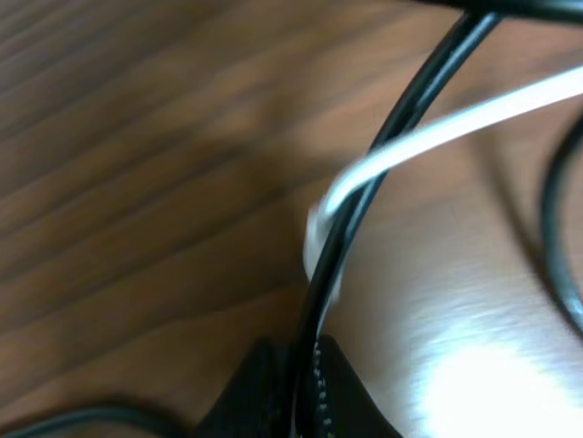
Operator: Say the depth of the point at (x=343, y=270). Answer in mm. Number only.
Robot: 98
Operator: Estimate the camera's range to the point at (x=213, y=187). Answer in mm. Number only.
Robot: 100
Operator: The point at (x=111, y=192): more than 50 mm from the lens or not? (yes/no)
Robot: yes
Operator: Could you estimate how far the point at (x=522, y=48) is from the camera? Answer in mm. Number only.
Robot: 94
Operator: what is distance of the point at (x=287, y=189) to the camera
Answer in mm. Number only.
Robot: 99
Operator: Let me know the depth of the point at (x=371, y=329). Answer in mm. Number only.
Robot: 98
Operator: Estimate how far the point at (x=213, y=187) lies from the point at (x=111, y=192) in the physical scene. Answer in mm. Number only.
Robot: 27
